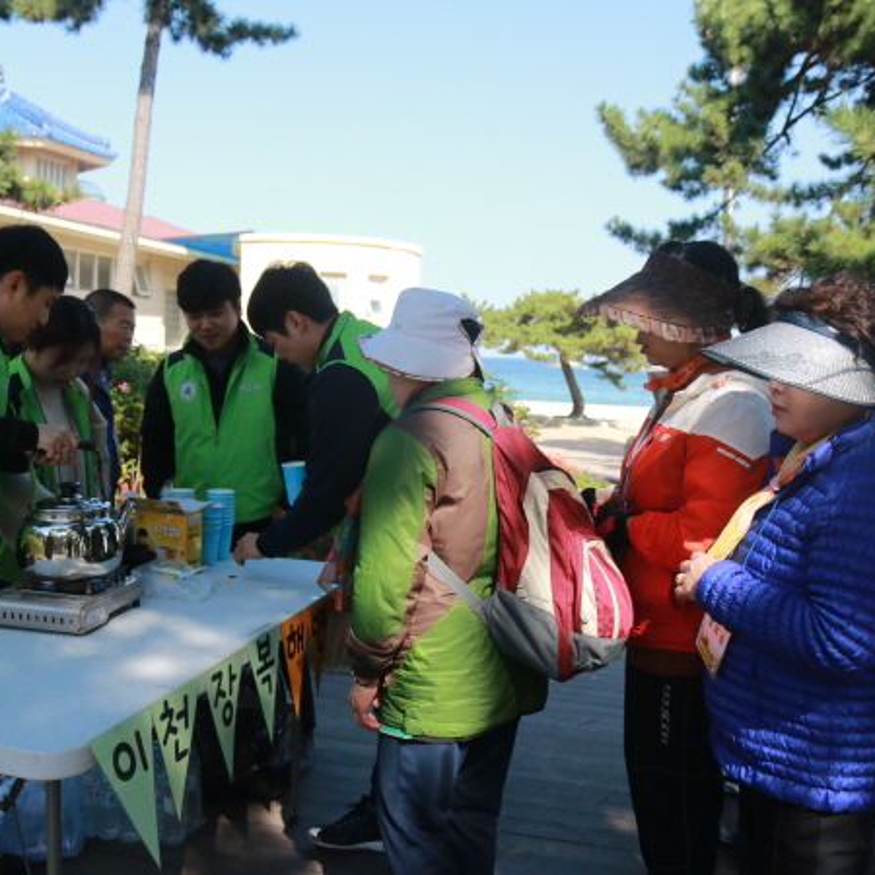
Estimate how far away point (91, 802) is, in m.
3.145
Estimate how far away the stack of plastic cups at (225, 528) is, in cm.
327.9
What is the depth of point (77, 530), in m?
2.385
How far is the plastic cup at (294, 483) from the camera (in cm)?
311.9
